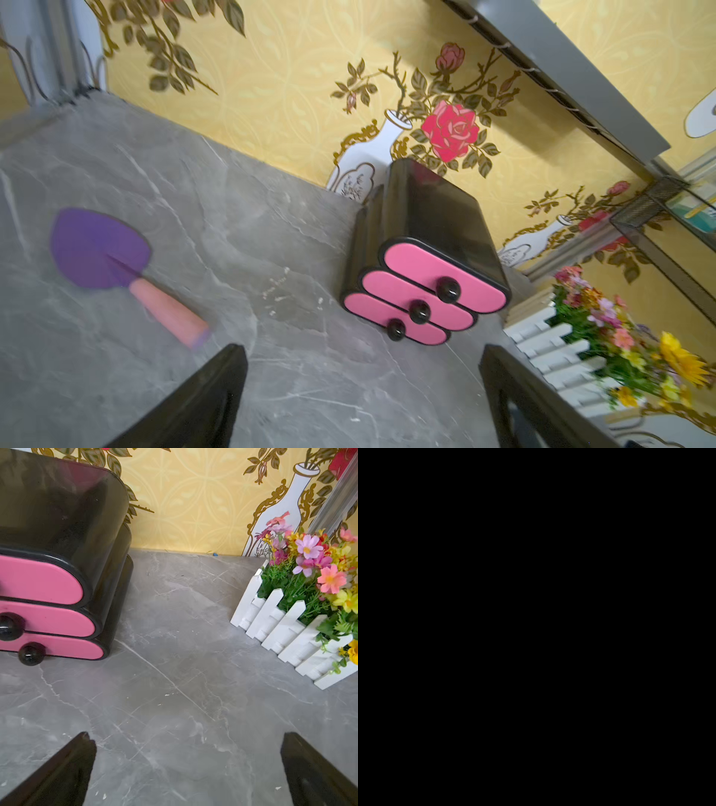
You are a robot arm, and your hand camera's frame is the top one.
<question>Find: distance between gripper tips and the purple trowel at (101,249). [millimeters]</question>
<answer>358</answer>
